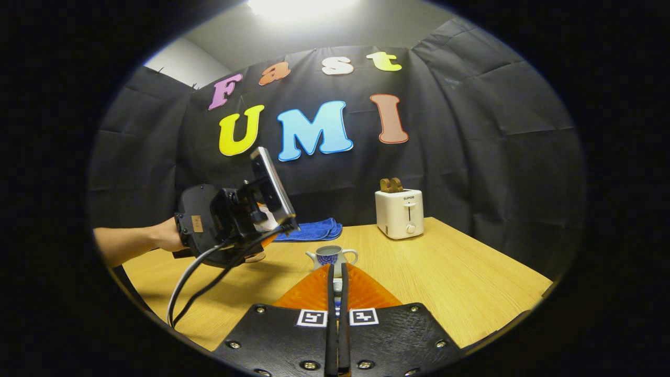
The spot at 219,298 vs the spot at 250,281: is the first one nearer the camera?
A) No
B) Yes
B
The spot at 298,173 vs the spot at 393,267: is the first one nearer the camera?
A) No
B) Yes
A
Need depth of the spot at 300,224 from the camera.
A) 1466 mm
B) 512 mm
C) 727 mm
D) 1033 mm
C
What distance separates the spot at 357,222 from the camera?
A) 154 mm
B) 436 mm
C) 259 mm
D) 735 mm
D
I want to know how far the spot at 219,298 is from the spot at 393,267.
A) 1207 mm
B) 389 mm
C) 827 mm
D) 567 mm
B
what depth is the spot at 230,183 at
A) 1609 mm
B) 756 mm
B
